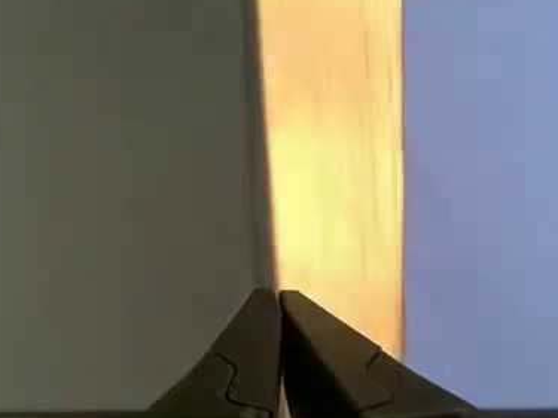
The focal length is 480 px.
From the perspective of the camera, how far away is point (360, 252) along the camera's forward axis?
14.4 centimetres

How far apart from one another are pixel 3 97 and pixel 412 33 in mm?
134

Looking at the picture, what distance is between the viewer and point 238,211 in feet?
0.485

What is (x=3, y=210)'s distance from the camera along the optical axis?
14.3cm

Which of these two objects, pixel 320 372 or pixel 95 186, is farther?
pixel 95 186

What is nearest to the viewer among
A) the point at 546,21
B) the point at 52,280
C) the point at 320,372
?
the point at 320,372

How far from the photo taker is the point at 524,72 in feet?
0.536

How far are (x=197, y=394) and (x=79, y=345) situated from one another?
0.094m

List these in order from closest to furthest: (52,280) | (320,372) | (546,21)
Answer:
(320,372), (52,280), (546,21)

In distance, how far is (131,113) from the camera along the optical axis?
5.96 inches

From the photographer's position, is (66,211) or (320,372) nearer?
(320,372)

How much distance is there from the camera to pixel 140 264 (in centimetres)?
14.3

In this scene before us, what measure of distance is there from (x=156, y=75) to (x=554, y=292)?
13.9cm

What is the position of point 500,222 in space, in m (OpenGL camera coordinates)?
(0.067, -0.004, -0.154)

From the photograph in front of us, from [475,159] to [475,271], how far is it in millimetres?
35

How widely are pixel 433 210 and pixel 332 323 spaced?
0.081 m

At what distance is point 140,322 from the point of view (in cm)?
13.9

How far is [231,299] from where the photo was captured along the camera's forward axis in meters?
0.143

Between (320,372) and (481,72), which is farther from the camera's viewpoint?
(481,72)

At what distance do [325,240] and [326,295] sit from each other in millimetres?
16

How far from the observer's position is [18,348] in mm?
135

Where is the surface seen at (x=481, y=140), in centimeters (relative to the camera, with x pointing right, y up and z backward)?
(6.3, 2.1, -15.9)

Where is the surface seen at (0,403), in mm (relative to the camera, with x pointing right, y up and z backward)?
(-81, -57, -132)
